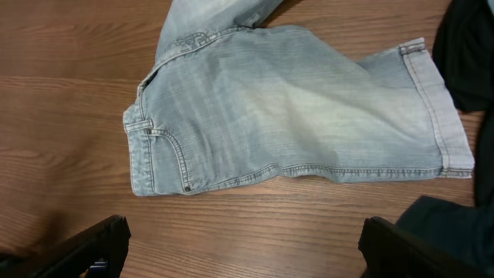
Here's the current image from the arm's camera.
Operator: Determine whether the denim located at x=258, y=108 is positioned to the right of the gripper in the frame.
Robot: yes
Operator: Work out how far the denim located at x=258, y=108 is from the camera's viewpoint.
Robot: approx. 393mm
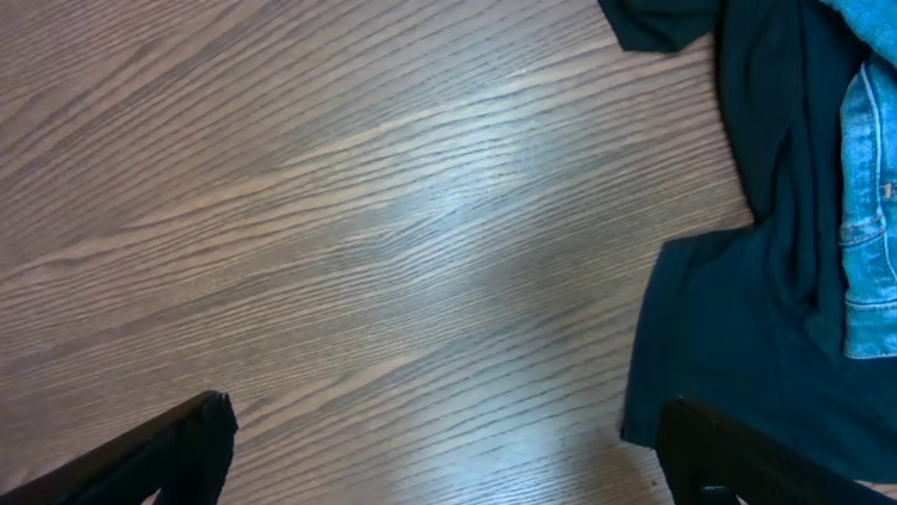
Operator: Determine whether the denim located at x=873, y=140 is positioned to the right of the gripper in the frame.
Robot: yes
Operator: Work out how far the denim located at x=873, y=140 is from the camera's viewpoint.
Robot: approx. 234mm
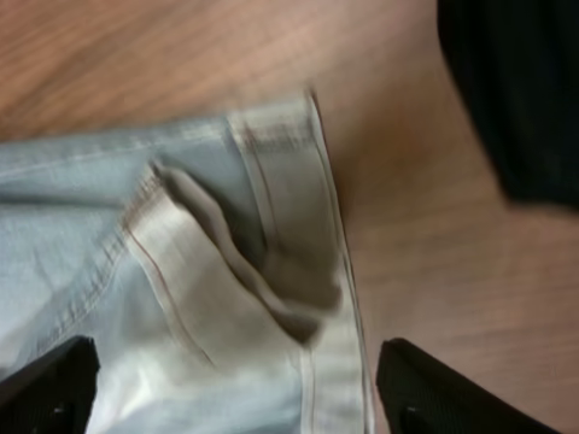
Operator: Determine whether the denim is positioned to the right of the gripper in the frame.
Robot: no
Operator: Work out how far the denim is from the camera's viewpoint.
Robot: approx. 203mm
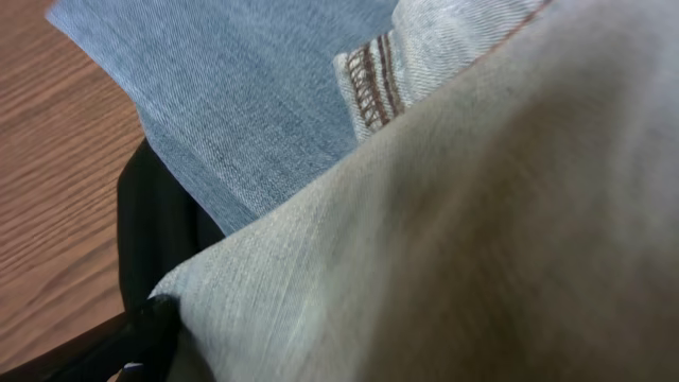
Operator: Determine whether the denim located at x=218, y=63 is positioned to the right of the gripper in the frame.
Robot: no
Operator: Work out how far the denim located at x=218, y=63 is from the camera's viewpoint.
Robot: approx. 165mm
